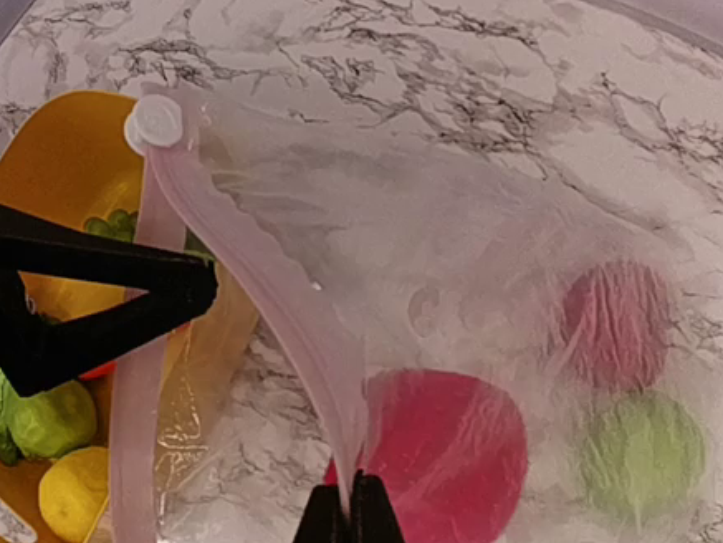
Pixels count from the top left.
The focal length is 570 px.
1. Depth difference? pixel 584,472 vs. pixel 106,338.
18.3 cm.
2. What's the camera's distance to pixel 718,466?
32.7 cm.
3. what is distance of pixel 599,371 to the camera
34.8 cm.
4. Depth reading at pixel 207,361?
37.5 cm.
